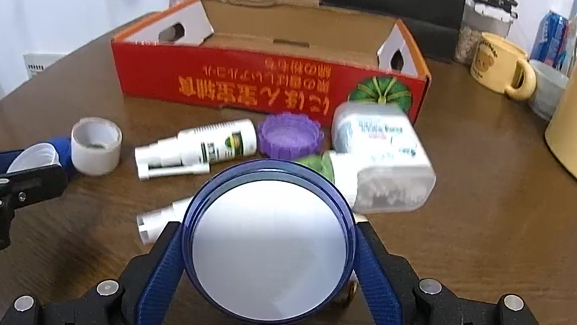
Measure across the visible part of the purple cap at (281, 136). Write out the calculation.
Physical span ≈ 5.3 cm
Edges: (258, 136), (323, 136)
Span in the image = 323 - 258 = 65 px
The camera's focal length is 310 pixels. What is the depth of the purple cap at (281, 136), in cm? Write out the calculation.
Distance = focal length × physical span / span in the image = 310 × 5.3 / 65 = 25.3 cm
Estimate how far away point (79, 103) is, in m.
0.32
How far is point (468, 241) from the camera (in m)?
0.19
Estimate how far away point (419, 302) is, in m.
0.07
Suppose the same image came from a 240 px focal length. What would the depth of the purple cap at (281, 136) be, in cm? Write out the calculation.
Distance = focal length × physical span / span in the image = 240 × 5.3 / 65 = 19.6 cm
